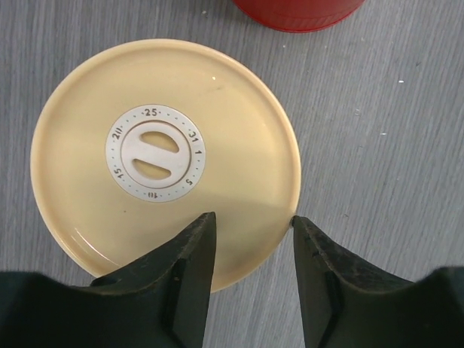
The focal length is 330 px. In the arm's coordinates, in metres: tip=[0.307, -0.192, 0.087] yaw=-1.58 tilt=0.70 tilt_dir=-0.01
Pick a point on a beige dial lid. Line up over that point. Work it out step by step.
Beige dial lid: at (164, 142)
Where the gripper would land: (253, 220)
Offset right in the picture ≈ -0.039 m
Offset up in the picture ≈ 0.036 m
Picture right, in the arm's axes = (cos(yaw), sin(yaw)) = (cos(-1.58), sin(-1.58)) = (-0.009, -1.000)
Picture up, in the arm's axes = (-sin(yaw), cos(yaw)) = (1.000, -0.009)
Move = offset right * picture right + offset up * picture up = -0.039 * (-0.009, -1.000) + 0.036 * (1.000, -0.009) = (0.036, 0.039) m
New position = tip + move = (0.307, -0.192) + (0.036, 0.039) = (0.343, -0.153) m
Length of the move = sqrt(0.036^2 + 0.039^2) = 0.053 m
Lined up before moving (within 0.02 m)? 0.053 >= 0.02, so no
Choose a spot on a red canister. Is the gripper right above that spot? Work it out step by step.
Red canister: at (288, 15)
Where the gripper would land: (253, 220)
Offset right in the picture ≈ 0.018 m
Offset up in the picture ≈ 0.101 m
Picture right, in the arm's axes = (cos(yaw), sin(yaw)) = (cos(-1.58), sin(-1.58)) = (-0.009, -1.000)
Picture up, in the arm's axes = (-sin(yaw), cos(yaw)) = (1.000, -0.009)
Move = offset right * picture right + offset up * picture up = 0.018 * (-0.009, -1.000) + 0.101 * (1.000, -0.009) = (0.101, -0.019) m
New position = tip + move = (0.307, -0.192) + (0.101, -0.019) = (0.408, -0.211) m
Length of the move = sqrt(0.101^2 + (-0.019)^2) = 0.103 m
Lined up (within 0.02 m)? 0.103 >= 0.02, so no
